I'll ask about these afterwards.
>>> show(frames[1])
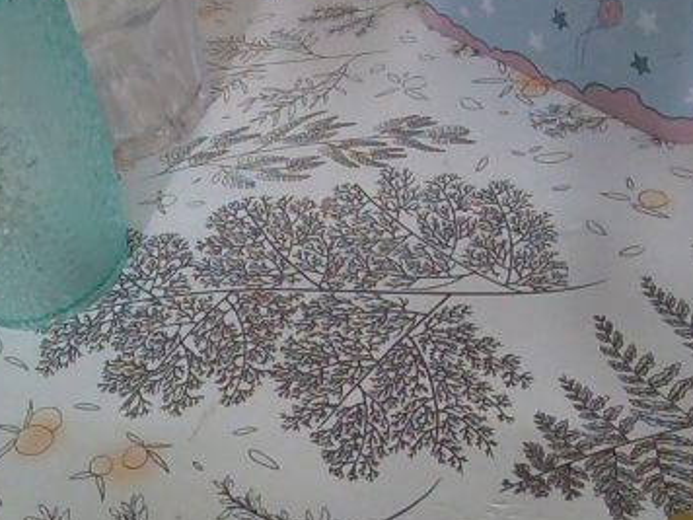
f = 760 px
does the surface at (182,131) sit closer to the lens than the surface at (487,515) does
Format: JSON {"result": false}
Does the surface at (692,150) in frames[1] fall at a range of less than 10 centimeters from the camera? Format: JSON {"result": false}
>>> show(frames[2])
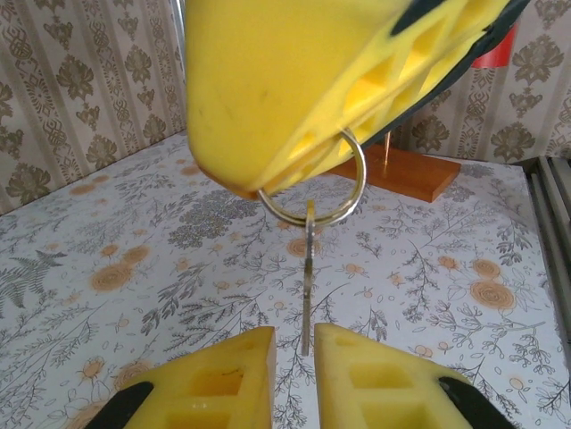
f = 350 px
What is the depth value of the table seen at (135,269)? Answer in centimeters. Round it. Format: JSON {"result_cm": 40}
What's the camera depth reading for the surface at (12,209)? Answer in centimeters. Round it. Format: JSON {"result_cm": 54}
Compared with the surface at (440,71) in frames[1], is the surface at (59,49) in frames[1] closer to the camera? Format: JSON {"result": true}
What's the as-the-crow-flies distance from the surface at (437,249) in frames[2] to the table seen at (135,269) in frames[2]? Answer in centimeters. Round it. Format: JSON {"result_cm": 35}
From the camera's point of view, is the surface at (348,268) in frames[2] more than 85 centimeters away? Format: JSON {"result": false}
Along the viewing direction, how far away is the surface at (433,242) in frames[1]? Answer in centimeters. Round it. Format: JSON {"result_cm": 22}
